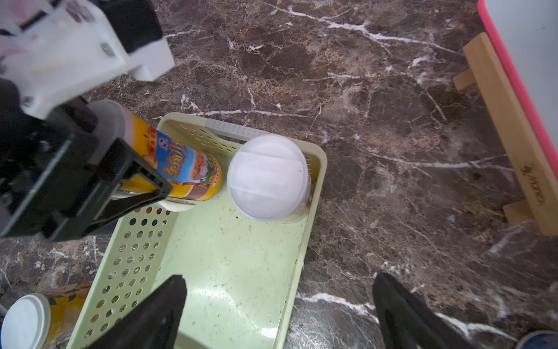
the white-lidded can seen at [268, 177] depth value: 153 mm
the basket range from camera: 266 mm
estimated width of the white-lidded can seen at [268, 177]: 66 mm
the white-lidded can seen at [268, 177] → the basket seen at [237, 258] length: 160 mm
